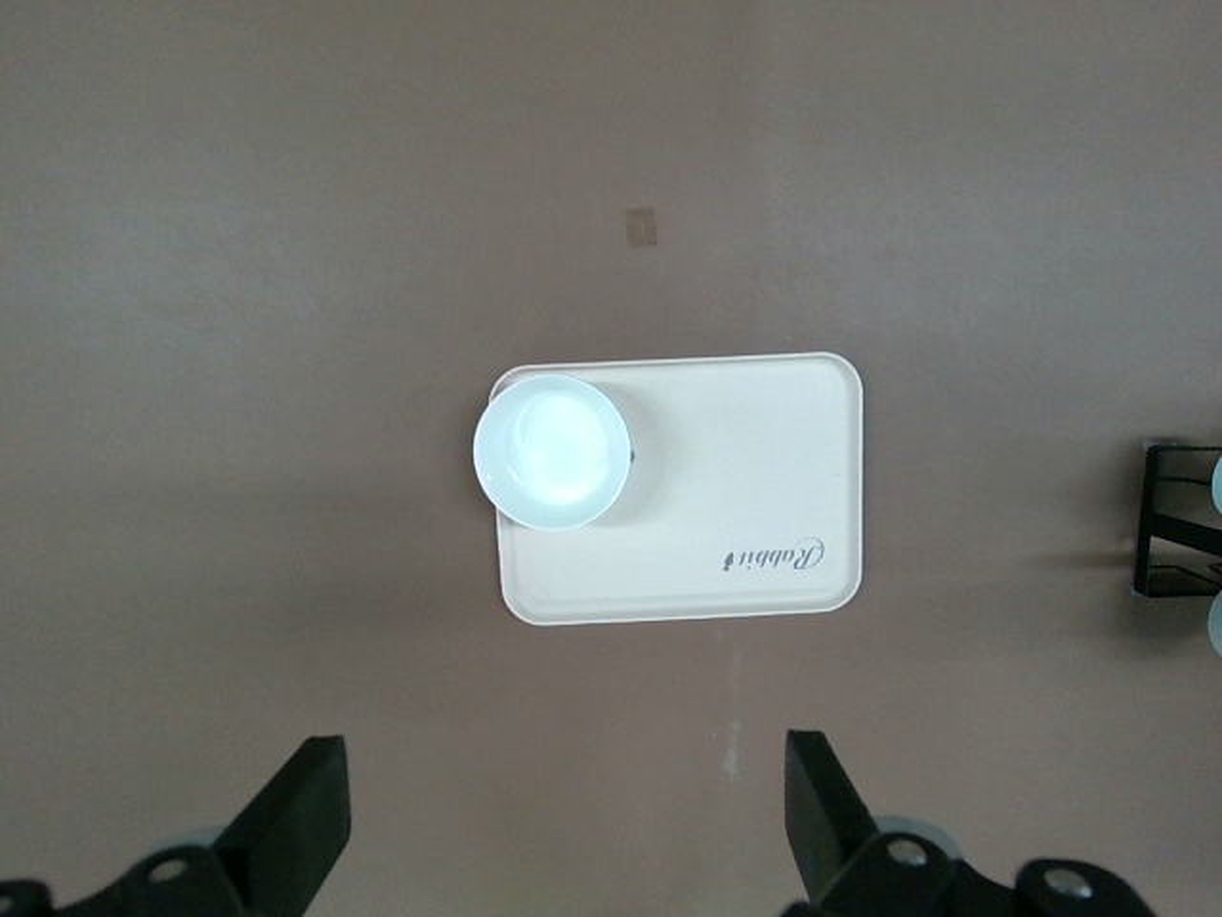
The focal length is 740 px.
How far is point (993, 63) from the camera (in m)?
0.575
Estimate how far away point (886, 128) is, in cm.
58.1
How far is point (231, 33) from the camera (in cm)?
56.6
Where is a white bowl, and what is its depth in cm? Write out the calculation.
Position in the image: (554, 449)
Edges: (474, 452), (631, 452)
Size in the image = 631 − 474 = 157 px
Real size ≈ 12.1 cm
Depth = focal length × real size ÷ size in the image = 740 × 12.1 ÷ 157 = 57.0 cm
